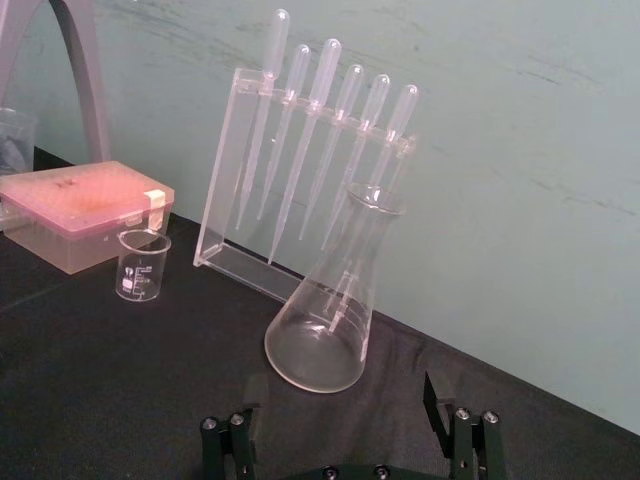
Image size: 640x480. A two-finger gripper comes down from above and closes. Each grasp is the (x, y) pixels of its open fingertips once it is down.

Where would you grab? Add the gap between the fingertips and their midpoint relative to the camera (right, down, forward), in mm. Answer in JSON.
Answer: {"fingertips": [[100, 267], [178, 274]], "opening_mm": 60, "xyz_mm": [-152, 21, 327]}

